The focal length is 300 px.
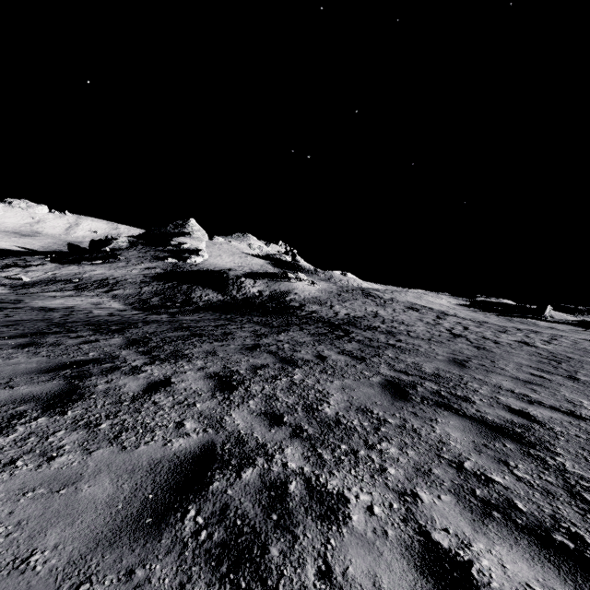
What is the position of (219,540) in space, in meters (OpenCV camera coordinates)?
(-0.48, 1.57, 1.88)

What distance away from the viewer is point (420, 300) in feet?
148

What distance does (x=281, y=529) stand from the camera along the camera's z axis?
79.3 inches

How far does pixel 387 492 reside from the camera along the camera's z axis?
2.53 metres

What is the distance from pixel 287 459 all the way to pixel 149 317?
1420cm

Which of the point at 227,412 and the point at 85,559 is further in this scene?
the point at 227,412

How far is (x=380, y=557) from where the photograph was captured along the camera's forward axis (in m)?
1.86

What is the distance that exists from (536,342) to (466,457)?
54.1ft

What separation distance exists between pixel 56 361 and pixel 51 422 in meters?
2.85

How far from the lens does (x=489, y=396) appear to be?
220 inches

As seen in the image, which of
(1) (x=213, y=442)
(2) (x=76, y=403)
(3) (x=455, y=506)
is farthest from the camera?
(2) (x=76, y=403)

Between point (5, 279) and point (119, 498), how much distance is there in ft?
134

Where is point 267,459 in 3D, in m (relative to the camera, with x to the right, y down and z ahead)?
(-0.26, 1.59, 2.85)

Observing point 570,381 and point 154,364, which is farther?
point 570,381

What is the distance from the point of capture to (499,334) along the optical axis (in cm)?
1780

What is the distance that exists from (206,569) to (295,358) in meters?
5.59

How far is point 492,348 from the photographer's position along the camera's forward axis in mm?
11898

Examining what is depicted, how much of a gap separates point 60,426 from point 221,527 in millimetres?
2244

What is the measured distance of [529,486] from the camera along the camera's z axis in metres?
2.84

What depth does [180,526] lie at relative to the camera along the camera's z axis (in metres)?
1.96

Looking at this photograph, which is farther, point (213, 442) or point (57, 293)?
point (57, 293)

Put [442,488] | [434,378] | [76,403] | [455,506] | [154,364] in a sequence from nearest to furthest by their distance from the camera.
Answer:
[455,506] → [442,488] → [76,403] → [154,364] → [434,378]

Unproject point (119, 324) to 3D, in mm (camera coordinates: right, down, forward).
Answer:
(-6748, 1116, 11336)
